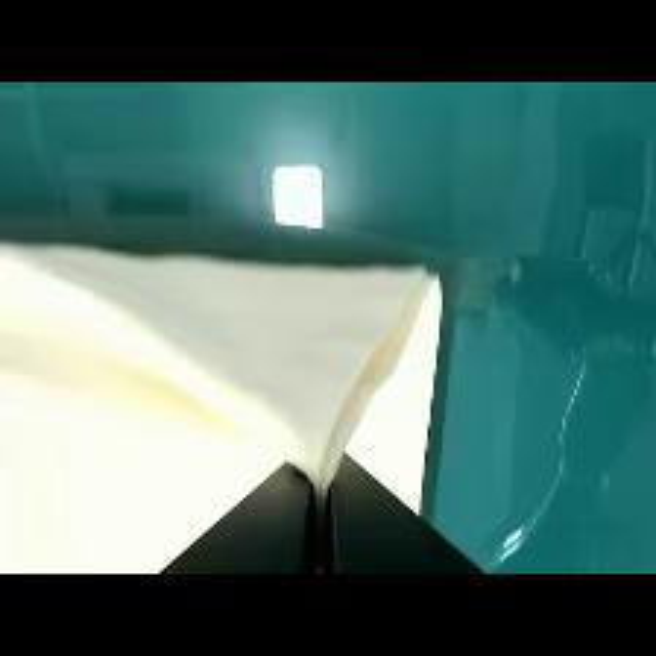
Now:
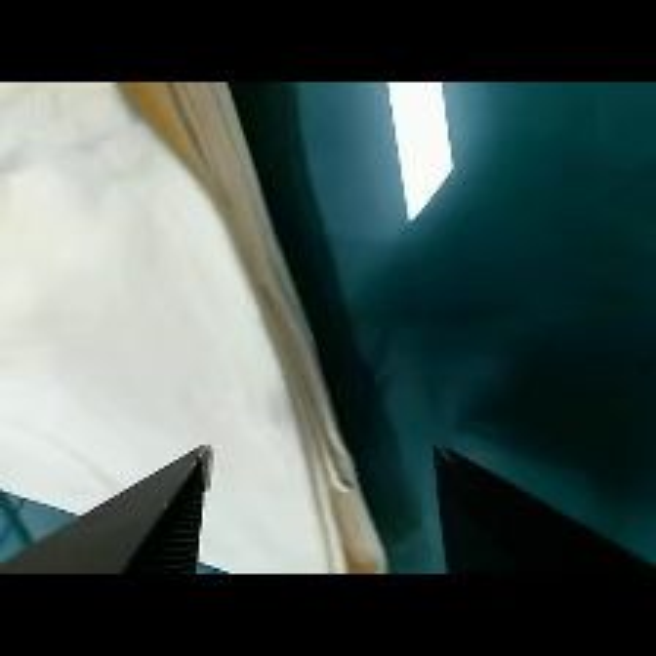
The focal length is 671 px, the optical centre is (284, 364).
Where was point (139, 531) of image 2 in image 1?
on the gripper
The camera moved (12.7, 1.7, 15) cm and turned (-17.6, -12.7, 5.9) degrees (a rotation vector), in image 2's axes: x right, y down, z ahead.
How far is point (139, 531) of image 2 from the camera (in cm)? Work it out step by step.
In image 1: it moves with the camera, so can't triangulate
Depth by eye ≈ 11.9 cm
